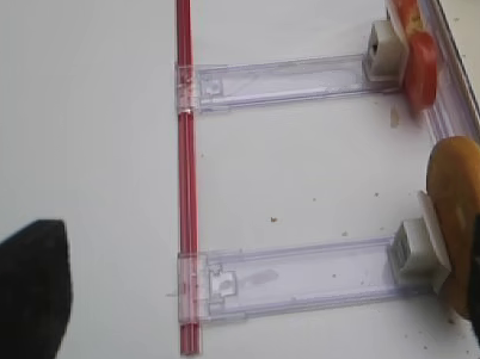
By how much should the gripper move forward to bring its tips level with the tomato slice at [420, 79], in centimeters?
23.3
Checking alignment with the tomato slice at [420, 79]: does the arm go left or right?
right
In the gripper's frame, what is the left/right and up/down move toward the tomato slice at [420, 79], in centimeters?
right: 9.4 and down: 3.4
